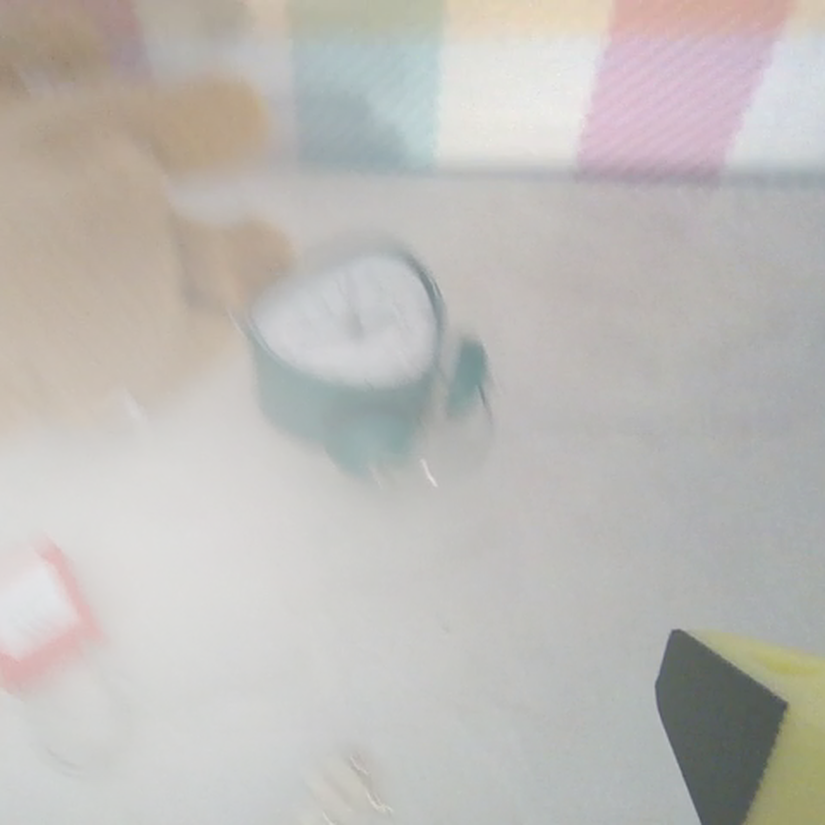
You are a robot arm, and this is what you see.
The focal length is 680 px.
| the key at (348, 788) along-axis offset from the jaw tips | 8.2 centimeters. |
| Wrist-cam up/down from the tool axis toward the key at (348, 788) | Down. |
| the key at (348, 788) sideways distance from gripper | Right 0.9 centimeters. |
